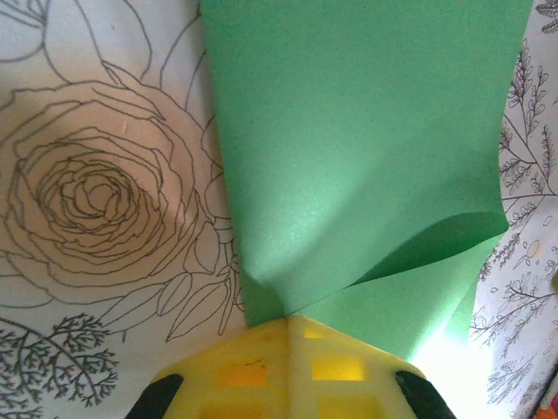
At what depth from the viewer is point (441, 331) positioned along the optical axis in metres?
0.133

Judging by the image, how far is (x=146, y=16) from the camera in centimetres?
5.6

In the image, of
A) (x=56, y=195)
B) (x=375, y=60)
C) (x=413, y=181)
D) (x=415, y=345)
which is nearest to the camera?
(x=56, y=195)

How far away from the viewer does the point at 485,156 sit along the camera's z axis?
0.112m

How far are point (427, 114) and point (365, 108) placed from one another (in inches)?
0.89

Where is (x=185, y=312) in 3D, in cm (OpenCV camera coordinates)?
(-2.2, 2.3, 7.7)

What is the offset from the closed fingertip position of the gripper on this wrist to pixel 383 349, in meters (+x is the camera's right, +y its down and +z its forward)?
(0.033, 0.013, 0.022)

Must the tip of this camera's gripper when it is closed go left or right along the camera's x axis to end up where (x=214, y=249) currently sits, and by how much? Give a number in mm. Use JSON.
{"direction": "left", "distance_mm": 17}

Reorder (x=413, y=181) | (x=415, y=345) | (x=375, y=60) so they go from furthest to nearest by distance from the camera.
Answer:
(x=415, y=345) → (x=413, y=181) → (x=375, y=60)

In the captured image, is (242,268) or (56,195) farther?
(242,268)

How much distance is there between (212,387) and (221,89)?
0.055 m

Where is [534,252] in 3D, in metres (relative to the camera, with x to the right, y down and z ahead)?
(0.116, 0.020, 0.154)

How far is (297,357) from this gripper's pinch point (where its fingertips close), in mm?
25

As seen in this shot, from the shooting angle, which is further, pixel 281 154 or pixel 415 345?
pixel 415 345

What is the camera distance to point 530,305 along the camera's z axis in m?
0.173

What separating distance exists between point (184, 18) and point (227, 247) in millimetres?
46

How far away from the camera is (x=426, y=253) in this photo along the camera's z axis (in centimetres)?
11.4

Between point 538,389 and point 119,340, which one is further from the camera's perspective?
point 538,389

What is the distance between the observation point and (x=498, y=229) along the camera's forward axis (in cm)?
13.0

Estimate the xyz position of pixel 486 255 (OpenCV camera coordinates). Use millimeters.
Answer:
(80, 18, 131)

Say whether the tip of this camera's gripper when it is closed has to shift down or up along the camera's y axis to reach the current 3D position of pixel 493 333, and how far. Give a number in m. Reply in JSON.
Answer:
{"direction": "down", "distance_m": 0.025}

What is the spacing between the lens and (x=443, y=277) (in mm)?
121

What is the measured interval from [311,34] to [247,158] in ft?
0.093

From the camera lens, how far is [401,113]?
88 millimetres

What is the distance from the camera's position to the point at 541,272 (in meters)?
0.166

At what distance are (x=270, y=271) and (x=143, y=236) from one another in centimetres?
3.1
